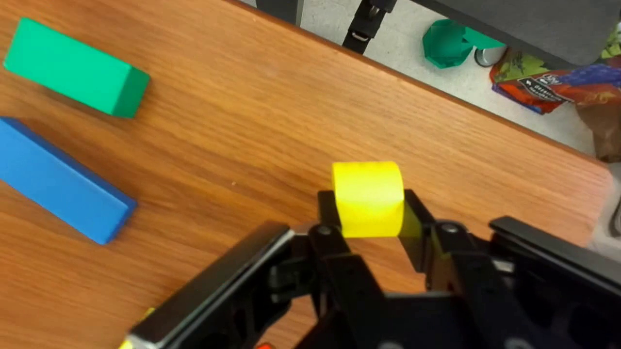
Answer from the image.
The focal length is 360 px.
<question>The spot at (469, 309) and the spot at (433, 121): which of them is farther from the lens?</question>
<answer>That's the spot at (433, 121).</answer>
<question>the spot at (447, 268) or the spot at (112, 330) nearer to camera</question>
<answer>The spot at (447, 268) is closer.</answer>
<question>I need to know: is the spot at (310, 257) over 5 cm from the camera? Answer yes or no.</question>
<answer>yes</answer>
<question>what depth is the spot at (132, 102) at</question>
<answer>The spot at (132, 102) sits about 21.7 cm away.</answer>
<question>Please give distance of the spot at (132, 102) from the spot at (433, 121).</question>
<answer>~19.3 cm</answer>
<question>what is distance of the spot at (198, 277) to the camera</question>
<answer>I'd say 10.1 cm.</answer>
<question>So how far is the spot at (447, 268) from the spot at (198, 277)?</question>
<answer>That's roughly 7.2 cm.</answer>
